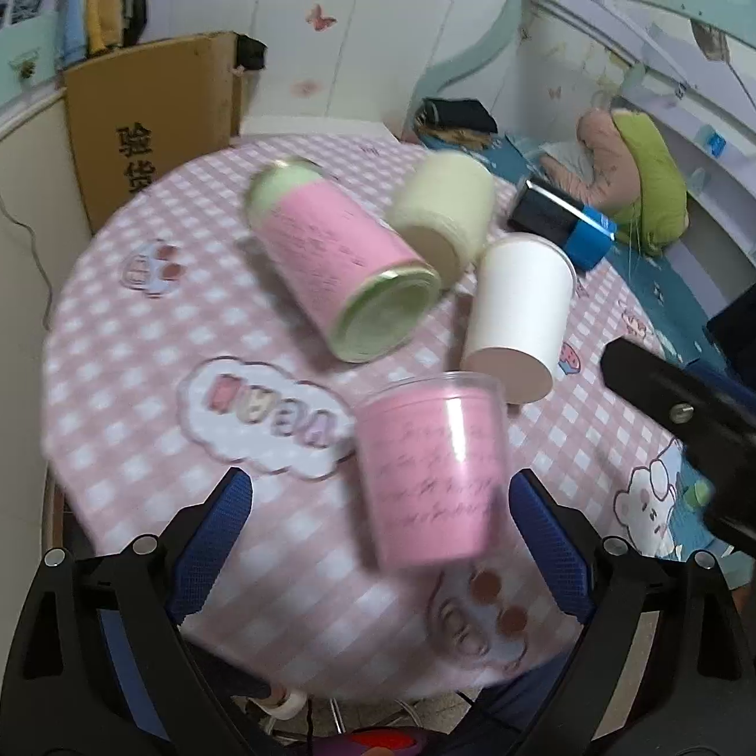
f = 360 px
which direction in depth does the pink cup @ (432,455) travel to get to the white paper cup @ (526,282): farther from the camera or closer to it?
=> farther
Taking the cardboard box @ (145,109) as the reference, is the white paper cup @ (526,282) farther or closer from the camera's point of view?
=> closer
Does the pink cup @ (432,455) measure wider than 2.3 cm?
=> yep
